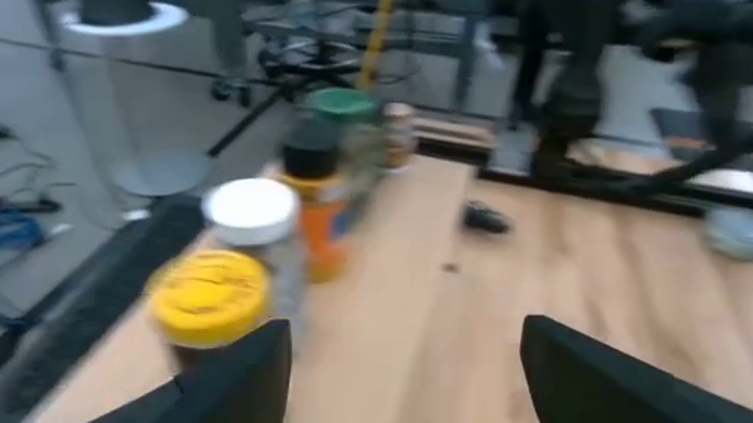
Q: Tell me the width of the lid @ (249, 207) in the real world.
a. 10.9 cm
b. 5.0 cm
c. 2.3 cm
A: b
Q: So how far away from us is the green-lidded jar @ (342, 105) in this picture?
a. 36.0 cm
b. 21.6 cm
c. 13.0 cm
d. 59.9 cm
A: a
